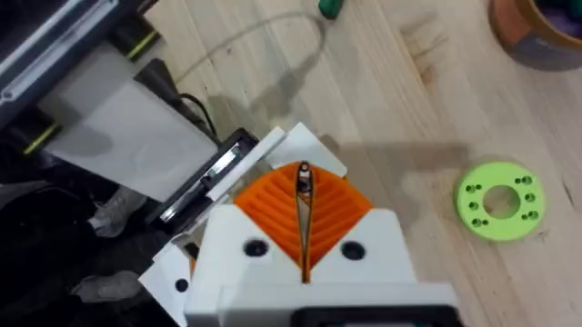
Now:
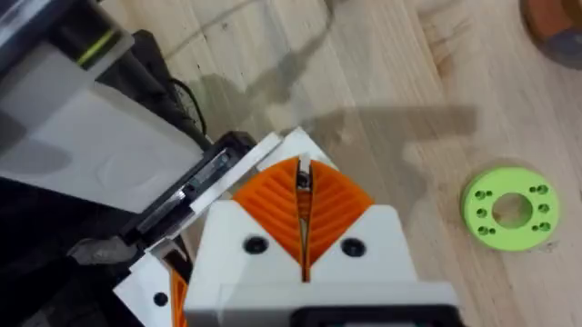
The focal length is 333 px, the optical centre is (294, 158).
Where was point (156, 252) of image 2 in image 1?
[177, 242]
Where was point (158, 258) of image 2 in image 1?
[179, 247]
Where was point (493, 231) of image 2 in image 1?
[486, 222]
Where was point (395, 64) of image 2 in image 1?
[383, 76]
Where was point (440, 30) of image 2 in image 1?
[421, 43]
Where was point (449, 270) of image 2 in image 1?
[449, 264]
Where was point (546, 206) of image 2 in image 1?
[532, 196]
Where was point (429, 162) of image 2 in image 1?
[421, 162]
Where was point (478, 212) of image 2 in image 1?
[470, 205]
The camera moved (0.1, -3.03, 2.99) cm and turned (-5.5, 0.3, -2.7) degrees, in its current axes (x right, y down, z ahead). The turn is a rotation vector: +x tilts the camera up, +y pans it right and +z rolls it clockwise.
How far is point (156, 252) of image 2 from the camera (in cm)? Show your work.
Same point in image 1: (177, 242)
Lens distortion: small
With the camera's turn undone = (177, 242) rotated by (5.5, -0.3, 2.7) degrees = (174, 203)
Parallax in y = 203 − 252 = -49 px
Pixels from centre = 203 − 158 = 45 px
Depth = (focal length × move down − pixels from centre × move ahead) / parallax = (333 × (-3.03) − 45 × 2.99) / (-49) = (-1008.99 − 134.55) / (-49) = -1143.54 / (-49) = 23.3 cm
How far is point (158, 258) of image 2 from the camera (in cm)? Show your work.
Same point in image 1: (179, 247)
Lens distortion: small
With the camera's turn undone = (179, 247) rotated by (5.5, -0.3, 2.7) degrees = (176, 208)
Parallax in y = 208 − 258 = -50 px
Pixels from centre = 208 − 158 = 50 px
Depth = (focal length × move down − pixels from centre × move ahead) / parallax = (333 × (-3.03) − 50 × 2.99) / (-50) = (-1008.99 − 149.5) / (-50) = -1158.49 / (-50) = 23.2 cm
